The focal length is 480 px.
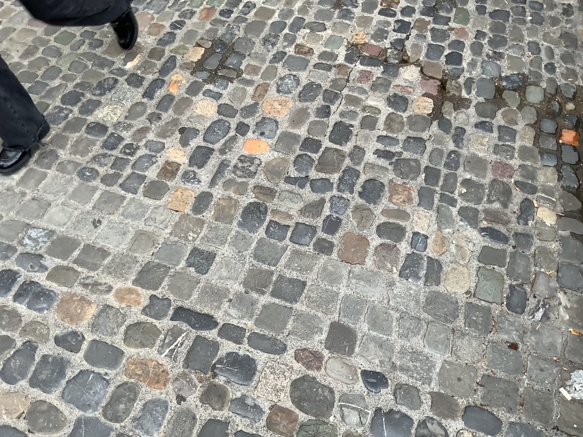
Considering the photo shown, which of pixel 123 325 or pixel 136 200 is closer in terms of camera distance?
pixel 123 325

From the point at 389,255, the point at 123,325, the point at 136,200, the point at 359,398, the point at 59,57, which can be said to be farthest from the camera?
the point at 59,57

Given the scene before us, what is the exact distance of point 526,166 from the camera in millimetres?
1872

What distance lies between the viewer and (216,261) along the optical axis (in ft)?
5.31

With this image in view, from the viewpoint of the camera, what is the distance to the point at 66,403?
1330 mm

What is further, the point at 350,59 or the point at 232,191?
the point at 350,59

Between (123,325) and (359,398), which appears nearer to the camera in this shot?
(359,398)

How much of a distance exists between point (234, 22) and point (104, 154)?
989mm

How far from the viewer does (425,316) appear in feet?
4.97

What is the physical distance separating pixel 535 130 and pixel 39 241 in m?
1.96

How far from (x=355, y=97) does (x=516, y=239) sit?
34.5 inches

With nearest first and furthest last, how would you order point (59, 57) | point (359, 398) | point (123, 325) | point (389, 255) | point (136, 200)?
point (359, 398) → point (123, 325) → point (389, 255) → point (136, 200) → point (59, 57)

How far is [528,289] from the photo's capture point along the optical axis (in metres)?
1.58

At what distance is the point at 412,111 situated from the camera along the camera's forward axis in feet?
6.69

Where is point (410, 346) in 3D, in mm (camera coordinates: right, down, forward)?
(373, 383, 1458)

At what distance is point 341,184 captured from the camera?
1.80 meters

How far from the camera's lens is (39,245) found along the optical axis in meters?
1.64

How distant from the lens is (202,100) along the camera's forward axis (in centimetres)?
206

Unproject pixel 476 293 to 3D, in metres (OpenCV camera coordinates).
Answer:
(0.61, 0.24, 1.56)

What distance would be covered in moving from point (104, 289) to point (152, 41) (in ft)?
4.33

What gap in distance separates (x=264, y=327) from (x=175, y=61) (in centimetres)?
136

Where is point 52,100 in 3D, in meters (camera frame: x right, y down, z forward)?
(-1.00, -0.51, 2.06)

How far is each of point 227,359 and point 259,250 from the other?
1.28ft
